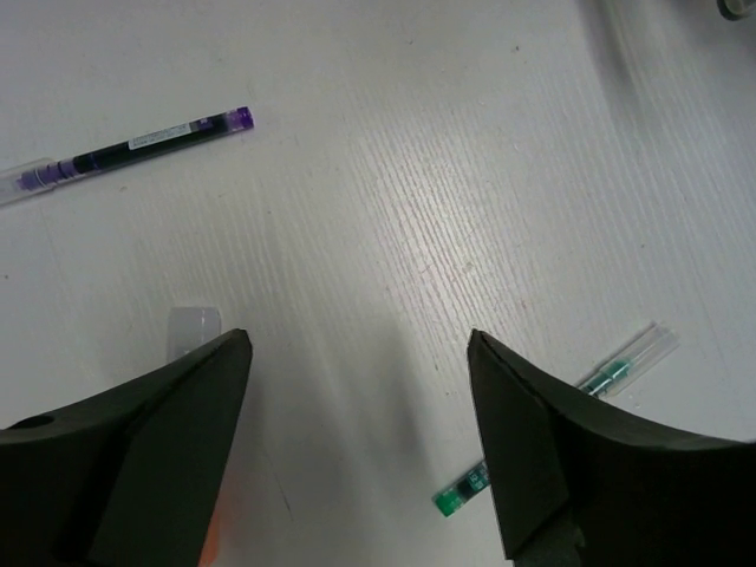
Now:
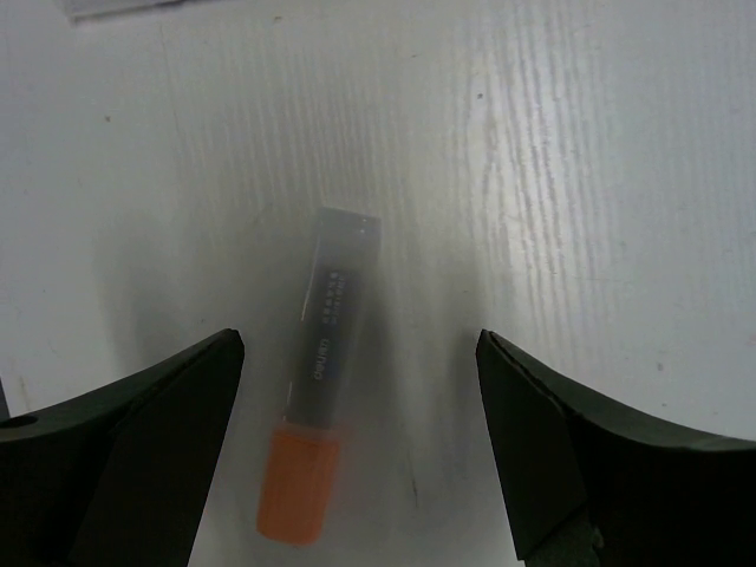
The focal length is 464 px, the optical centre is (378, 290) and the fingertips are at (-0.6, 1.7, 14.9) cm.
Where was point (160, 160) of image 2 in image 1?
[50, 298]
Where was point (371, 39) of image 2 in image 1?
[189, 190]
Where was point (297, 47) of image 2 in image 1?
[139, 205]
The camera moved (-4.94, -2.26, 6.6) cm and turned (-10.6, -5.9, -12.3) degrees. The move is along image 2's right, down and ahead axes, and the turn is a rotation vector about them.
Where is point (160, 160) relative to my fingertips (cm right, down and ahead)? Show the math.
Match in image 1: (50, 298)
Lens distortion: small, but the shift is too small to rely on once the turn is undone
Estimated depth ≈ 16.1 cm
Right of the camera ≈ -7.7 cm
Down from the camera ≈ -4.6 cm
Offset = (right, down, depth) − fingertips = (-7.7, -4.6, 16.1) − (-0.6, 1.7, 14.9) = (-7.1, -6.3, 1.2) cm
Between the fingers? no
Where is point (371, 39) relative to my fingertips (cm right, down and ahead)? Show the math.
Match in image 1: (189, 190)
Lens distortion: small
Without the rotation = (189, 190) rotated by (10.6, 5.9, 12.3) degrees = (267, 66)
Disparity in x = 267 − 371 = -104 px
Pixels from centre = 267 − 378 = -111 px
Depth = (focal length × move right − pixels from centre × move ahead) ÷ disparity = (464 × (-4.94) − (-111) × 6.6) ÷ (-104) = (-2292.16 − (-732.6)) ÷ (-104) = -1559.56 ÷ (-104) = 15.0 cm
Right of the camera = (x − centre x) × depth ÷ focal length = (371 − 378) × 15.0 ÷ 464 = -0.2 cm
Down from the camera = (y − centre y) × depth ÷ focal length = (39 − 290) × 15.0 ÷ 464 = -8.1 cm
Offset = (right, down, depth) − fingertips = (-0.2, -8.1, 15.0) − (-0.6, 1.7, 14.9) = (0.4, -9.8, 0.1) cm
Between the fingers? no
